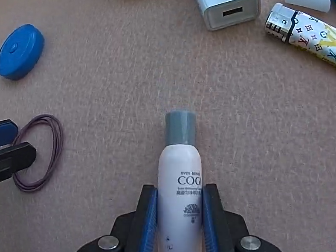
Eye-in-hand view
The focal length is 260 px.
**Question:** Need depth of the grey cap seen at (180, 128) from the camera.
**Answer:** 12.3 cm

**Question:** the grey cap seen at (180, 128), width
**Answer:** 1.4 cm

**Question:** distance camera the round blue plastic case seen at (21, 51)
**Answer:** 17.8 cm

